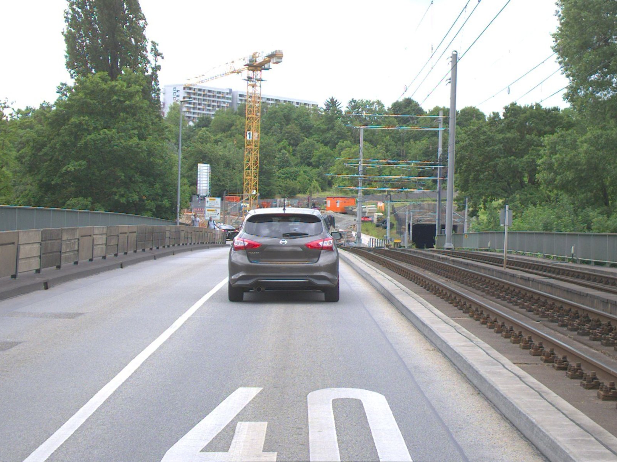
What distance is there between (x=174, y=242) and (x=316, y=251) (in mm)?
28388

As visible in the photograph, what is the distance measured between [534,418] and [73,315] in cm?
1024

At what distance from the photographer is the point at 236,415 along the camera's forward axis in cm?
948

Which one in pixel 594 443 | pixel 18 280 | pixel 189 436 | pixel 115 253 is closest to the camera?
pixel 594 443

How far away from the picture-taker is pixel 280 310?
19.3 m

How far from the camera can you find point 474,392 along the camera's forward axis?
35.5 feet

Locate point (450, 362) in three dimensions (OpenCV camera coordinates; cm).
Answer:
(139, 128, 1286)

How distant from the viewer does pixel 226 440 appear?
332 inches

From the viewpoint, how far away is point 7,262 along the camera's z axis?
21406 millimetres

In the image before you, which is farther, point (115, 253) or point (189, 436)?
point (115, 253)

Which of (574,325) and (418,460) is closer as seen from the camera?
(418,460)

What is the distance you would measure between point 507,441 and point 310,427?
1.32 m

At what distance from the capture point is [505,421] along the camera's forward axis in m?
9.34

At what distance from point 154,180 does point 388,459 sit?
72.4 m

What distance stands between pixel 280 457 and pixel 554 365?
5.94 m

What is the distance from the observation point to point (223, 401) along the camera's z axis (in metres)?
10.1

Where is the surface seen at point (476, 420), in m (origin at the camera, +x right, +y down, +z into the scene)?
(1.19, 1.34, 9.37)

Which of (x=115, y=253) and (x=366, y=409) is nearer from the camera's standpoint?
(x=366, y=409)

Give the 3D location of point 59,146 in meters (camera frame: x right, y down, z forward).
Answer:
(-14.89, -5.03, 79.35)

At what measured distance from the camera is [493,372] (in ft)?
36.3

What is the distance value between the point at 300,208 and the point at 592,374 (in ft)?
32.4

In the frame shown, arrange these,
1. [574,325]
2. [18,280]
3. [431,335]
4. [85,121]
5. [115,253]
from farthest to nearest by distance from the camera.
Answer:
[85,121], [115,253], [18,280], [574,325], [431,335]

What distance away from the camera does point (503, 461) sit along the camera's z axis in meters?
7.89
